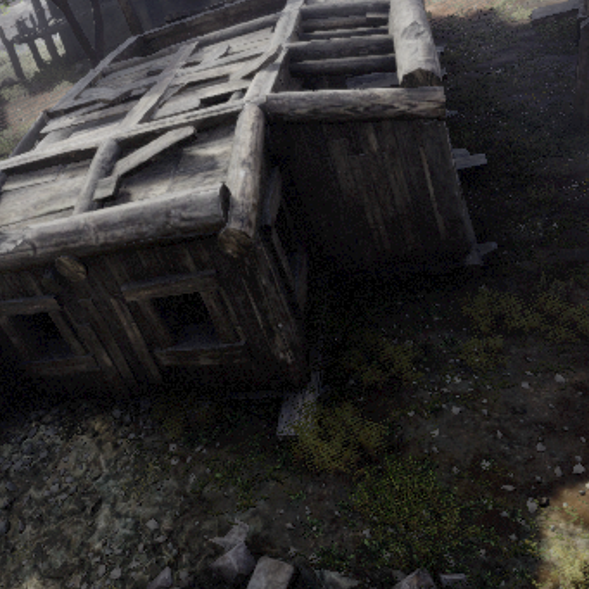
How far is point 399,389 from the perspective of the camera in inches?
293

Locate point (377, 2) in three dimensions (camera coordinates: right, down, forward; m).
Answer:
(1.53, -5.62, 10.65)

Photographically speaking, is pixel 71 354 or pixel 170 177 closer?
pixel 170 177

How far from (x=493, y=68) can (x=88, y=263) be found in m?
12.7

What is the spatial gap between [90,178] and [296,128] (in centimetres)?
299

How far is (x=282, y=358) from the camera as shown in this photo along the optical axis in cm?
722

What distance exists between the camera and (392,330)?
328 inches

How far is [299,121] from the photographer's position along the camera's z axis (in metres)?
7.64

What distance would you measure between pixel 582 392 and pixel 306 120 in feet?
15.6

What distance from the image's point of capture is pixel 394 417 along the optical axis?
715 cm

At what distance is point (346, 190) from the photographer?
324 inches

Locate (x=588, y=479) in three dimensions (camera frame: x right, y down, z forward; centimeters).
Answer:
(292, 186, 624)

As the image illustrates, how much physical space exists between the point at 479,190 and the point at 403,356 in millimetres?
4583

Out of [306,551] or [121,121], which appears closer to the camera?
[306,551]

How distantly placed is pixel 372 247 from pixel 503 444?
134 inches

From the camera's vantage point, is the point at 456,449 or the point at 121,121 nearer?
the point at 456,449

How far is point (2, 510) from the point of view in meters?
7.11

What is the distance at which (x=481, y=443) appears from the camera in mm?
6740

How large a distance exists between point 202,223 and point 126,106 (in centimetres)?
472

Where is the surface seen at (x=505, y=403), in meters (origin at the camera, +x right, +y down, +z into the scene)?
(2.44, 1.27, 7.08)

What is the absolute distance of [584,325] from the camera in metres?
7.56

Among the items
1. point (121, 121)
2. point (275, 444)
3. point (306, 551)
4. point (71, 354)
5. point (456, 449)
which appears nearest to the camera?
point (306, 551)

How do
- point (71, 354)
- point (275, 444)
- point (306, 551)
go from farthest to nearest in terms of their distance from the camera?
1. point (71, 354)
2. point (275, 444)
3. point (306, 551)
